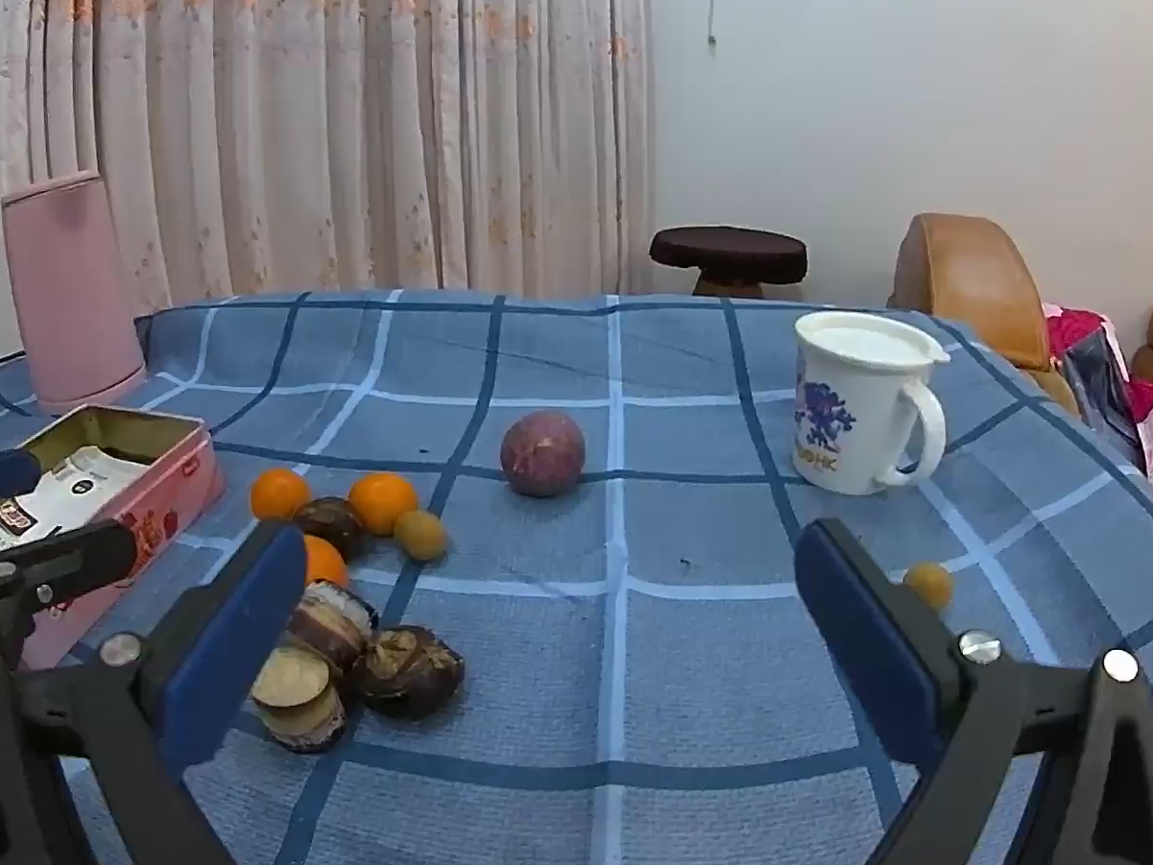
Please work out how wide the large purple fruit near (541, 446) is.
4.8 cm
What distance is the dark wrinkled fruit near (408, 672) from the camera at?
19.3 cm
